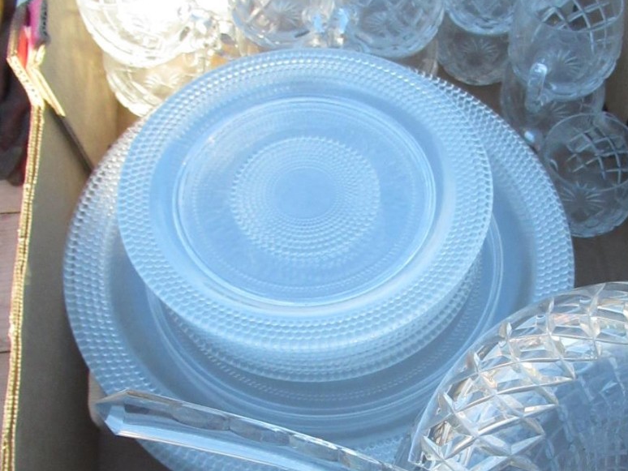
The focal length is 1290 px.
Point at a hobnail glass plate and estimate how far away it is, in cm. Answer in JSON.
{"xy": [311, 408], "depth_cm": 62.9}
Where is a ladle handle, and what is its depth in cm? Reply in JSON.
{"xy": [258, 445], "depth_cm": 47.6}
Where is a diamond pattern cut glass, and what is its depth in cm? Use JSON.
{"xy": [566, 33], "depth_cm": 73.4}
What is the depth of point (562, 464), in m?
0.49
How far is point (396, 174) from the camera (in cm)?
64.9
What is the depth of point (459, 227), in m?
0.62
